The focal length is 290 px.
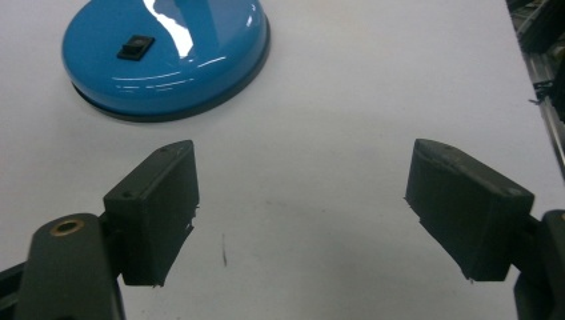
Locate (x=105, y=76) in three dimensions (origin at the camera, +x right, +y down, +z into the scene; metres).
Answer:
(-0.104, -0.050, 0.170)

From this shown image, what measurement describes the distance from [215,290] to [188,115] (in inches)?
4.10

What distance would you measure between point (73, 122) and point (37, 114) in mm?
28

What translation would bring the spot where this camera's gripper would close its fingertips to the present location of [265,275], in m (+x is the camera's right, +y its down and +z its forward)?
(-0.016, 0.043, 0.018)

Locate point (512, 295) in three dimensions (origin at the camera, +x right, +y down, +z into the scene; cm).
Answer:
(9.8, 5.7, 12.1)

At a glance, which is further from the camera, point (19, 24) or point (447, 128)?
point (19, 24)

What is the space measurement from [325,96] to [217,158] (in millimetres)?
78

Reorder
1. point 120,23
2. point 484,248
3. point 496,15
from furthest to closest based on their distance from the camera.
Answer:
point 496,15 → point 120,23 → point 484,248

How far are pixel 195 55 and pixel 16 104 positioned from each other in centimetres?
13.0

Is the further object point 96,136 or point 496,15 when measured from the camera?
point 496,15

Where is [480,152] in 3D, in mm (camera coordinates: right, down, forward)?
(110, -5, 159)

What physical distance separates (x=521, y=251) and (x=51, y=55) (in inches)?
11.67

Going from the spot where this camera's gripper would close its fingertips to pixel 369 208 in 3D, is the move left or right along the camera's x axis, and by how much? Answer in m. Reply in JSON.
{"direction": "right", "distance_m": 0.035}

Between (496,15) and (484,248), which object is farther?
(496,15)

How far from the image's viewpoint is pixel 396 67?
197mm

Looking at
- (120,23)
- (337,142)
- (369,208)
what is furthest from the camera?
(120,23)

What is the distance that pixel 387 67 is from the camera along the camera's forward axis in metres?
0.197

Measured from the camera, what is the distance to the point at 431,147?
0.298 feet

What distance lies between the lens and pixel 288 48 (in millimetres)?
211

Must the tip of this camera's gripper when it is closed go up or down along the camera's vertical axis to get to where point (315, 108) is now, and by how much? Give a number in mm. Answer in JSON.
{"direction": "up", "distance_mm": 41}

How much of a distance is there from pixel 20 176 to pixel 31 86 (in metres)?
0.079

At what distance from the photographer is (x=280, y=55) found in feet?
0.681

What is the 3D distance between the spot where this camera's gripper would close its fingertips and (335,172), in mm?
48

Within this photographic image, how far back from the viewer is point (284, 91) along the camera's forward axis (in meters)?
0.189

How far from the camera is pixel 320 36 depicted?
21.7 centimetres

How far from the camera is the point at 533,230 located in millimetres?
69

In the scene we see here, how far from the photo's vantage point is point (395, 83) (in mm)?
189
